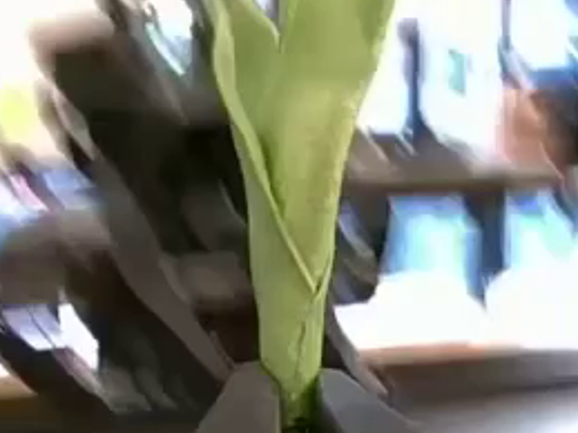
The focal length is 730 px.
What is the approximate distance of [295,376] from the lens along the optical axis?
0.342 ft

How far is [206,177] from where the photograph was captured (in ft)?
1.007

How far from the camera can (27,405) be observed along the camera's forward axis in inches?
20.41

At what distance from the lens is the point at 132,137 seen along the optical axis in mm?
299

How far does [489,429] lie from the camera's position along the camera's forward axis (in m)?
0.467

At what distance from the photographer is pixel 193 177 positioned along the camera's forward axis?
305 mm

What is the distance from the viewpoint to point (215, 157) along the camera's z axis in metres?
0.308

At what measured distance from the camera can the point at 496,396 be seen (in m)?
0.516
